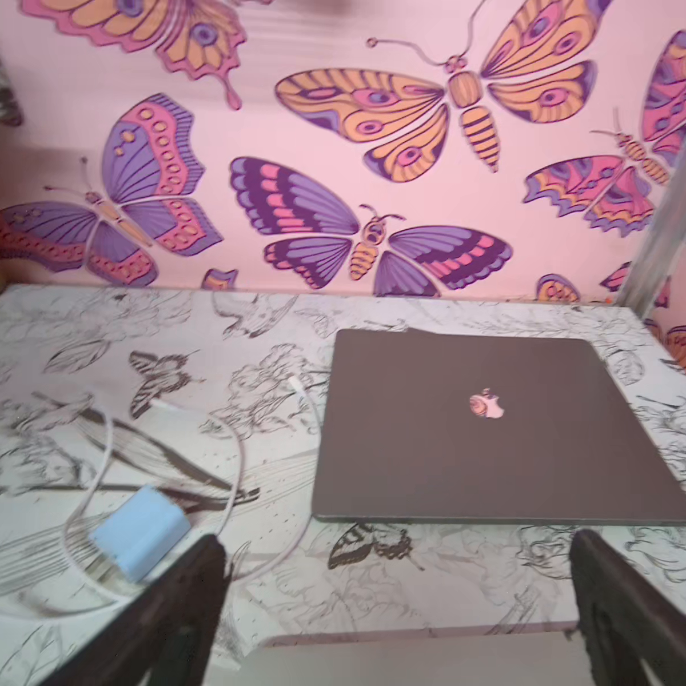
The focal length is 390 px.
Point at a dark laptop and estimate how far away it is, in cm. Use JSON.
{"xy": [487, 430], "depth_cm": 35.4}
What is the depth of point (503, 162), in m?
0.483
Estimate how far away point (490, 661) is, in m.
0.225
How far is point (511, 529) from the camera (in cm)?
29.8
